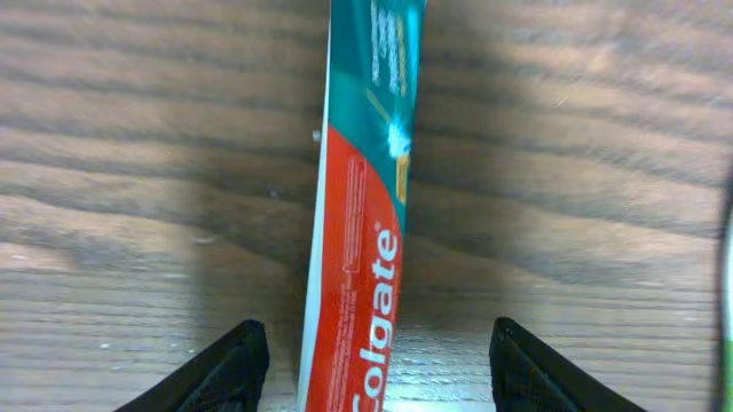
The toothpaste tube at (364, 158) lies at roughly 78 mm from the camera.
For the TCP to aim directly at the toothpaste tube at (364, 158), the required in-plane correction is 0 mm left and 47 mm up.
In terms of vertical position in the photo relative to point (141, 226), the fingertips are further down.
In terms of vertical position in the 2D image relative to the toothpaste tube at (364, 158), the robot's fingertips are further down.
